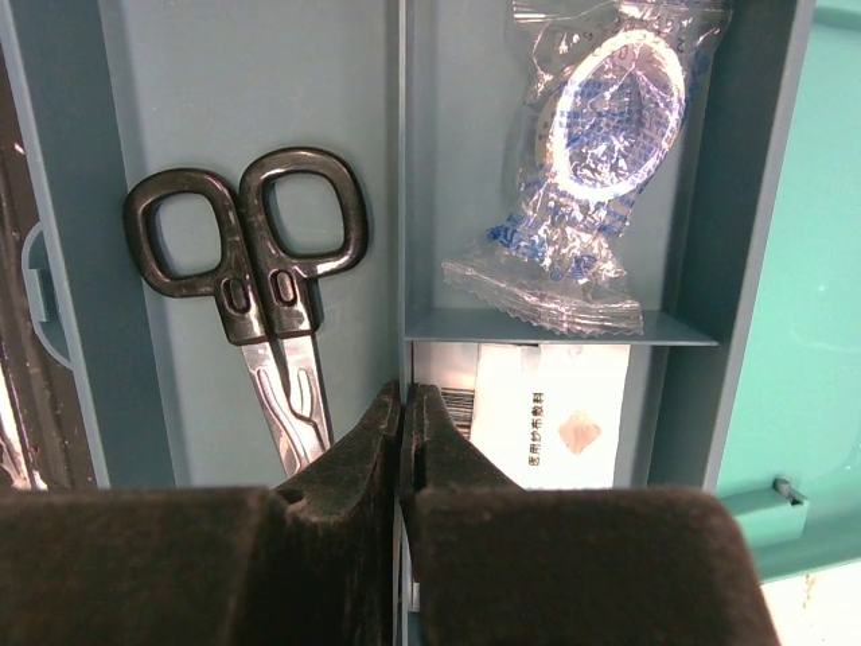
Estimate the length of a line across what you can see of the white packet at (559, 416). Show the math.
True span: about 4.9 cm
Opposite edges: (472, 416), (619, 416)
Span in pixels = 619 - 472 = 147 px
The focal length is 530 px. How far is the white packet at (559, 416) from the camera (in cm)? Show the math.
Distance = focal length * true span / span in pixels = 530 * 4.9 / 147 = 17.7 cm
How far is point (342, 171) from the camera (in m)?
0.146
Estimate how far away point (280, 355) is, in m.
0.160
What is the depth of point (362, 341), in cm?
16.4
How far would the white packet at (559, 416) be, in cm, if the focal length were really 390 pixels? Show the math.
Distance = focal length * true span / span in pixels = 390 * 4.9 / 147 = 13.0 cm
